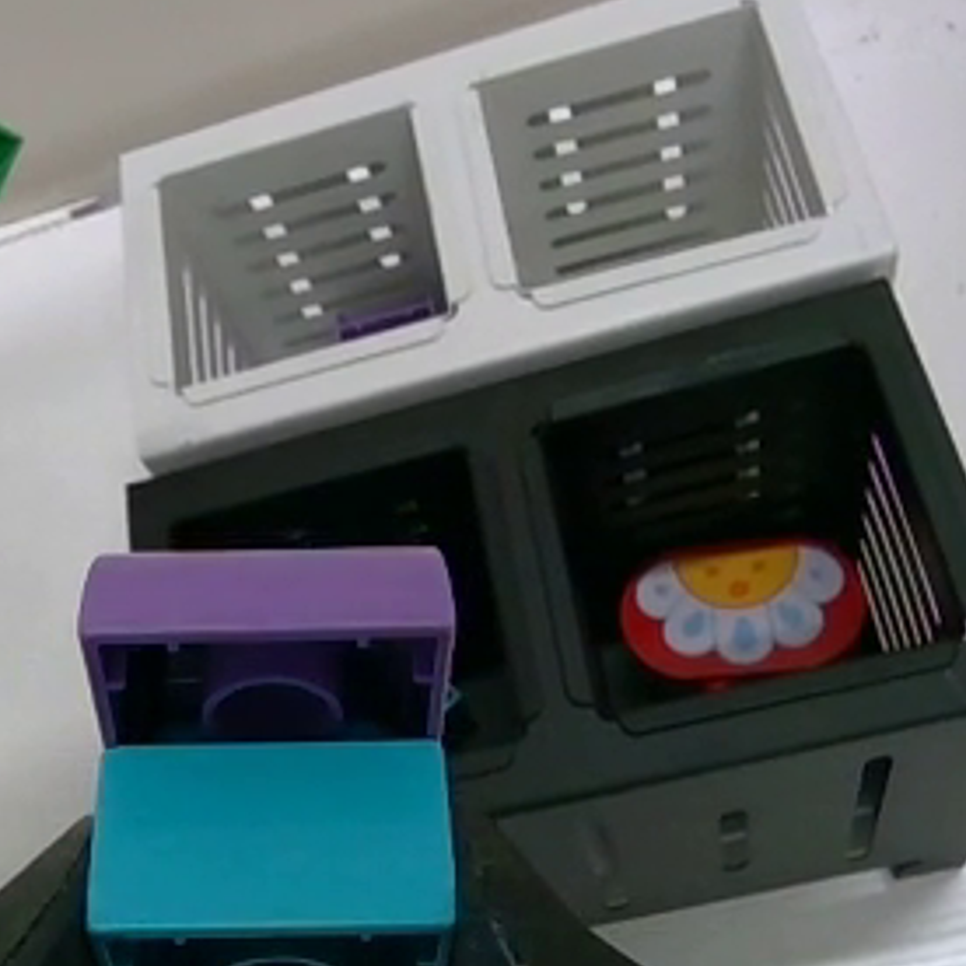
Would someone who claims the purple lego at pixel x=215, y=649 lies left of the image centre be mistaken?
no
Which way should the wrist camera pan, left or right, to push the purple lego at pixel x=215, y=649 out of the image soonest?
right
